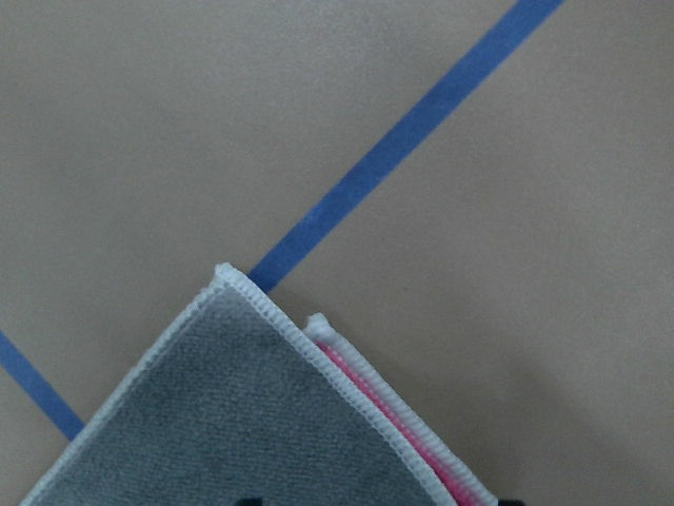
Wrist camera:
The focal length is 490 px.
Quick sanity check: the narrow pink strip @ <390, 412> more than 7 centimeters out from the camera? Return a boolean.
True
Camera distance of the spot at pixel <315, 123>? (in centimetres)
17
What's the spatial distance between the narrow pink strip @ <390, 412> and the spot at pixel <309, 30>? (in centimetres)
13
Is the spot at pixel <394, 434> in excess of 20 centimeters from the lens? Return a boolean.
False
How much distance separates the camera from the spot at pixel <554, 318>? (in centimetres)
16
